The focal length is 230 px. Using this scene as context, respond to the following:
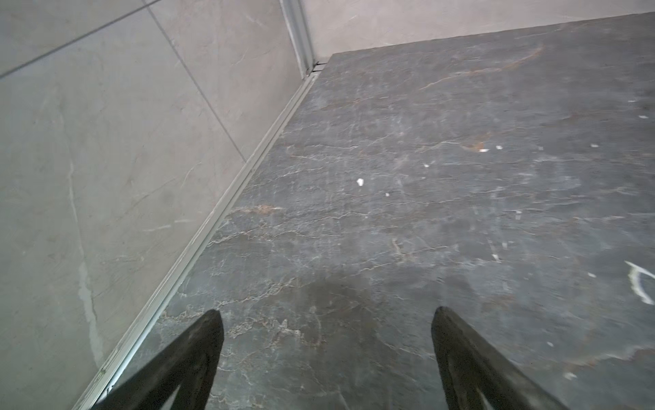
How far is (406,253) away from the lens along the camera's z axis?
7.58 inches

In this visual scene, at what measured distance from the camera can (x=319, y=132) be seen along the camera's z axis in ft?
1.085

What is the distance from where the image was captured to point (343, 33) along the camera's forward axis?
48.2 cm

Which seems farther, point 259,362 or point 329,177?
point 329,177

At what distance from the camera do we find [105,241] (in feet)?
0.797

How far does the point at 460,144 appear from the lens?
0.250 meters

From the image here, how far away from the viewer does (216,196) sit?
1.182ft

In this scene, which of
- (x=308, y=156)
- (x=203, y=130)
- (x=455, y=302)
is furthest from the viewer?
(x=203, y=130)

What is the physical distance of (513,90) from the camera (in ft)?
0.919

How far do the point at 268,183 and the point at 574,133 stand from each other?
12.84 inches

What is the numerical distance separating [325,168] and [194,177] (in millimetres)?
193

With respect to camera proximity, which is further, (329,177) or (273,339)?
(329,177)

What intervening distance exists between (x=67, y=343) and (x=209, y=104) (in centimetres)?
29.5

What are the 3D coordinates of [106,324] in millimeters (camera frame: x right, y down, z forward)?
(-242, 133, 250)

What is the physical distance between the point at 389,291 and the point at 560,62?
13.96 inches

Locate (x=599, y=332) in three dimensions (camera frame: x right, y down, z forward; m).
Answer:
(0.161, 0.077, 0.135)

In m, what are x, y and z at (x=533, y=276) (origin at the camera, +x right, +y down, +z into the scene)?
(0.145, 0.054, 0.160)

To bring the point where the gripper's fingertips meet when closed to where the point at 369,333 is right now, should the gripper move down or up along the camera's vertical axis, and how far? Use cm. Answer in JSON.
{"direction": "down", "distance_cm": 4.3}

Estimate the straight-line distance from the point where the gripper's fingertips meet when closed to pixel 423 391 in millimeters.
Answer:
97

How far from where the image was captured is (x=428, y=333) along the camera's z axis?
0.156 m

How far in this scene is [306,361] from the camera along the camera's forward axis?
164 millimetres

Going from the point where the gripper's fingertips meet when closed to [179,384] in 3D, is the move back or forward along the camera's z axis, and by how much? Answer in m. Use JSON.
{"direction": "back", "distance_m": 0.027}

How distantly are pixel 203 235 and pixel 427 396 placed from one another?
0.932 ft

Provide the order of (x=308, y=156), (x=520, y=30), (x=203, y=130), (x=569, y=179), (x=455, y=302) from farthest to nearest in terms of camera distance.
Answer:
(x=520, y=30) > (x=203, y=130) > (x=308, y=156) > (x=569, y=179) > (x=455, y=302)

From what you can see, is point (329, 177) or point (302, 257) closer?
point (302, 257)

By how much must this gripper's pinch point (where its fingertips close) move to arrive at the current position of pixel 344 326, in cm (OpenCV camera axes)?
(1.4, 4.2, 7.7)

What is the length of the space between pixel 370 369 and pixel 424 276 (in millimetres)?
73
